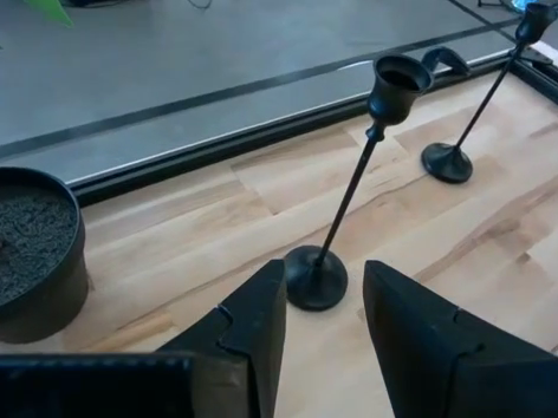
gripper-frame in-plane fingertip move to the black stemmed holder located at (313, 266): 10 mm right, 119 mm down
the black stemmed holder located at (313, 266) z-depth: 363 mm
